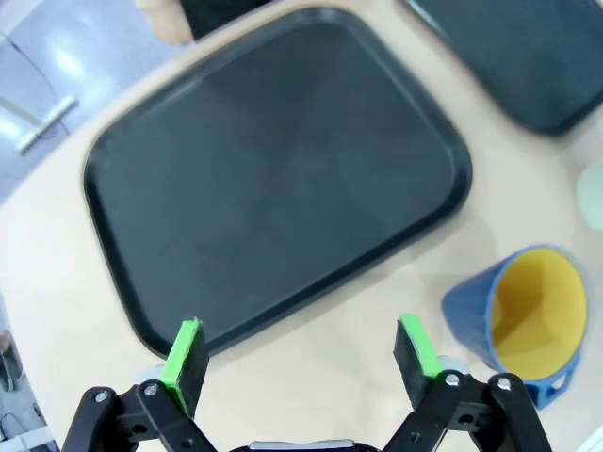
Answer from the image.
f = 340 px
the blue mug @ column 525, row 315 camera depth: 21.5 centimetres
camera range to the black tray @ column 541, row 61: 28.6 centimetres
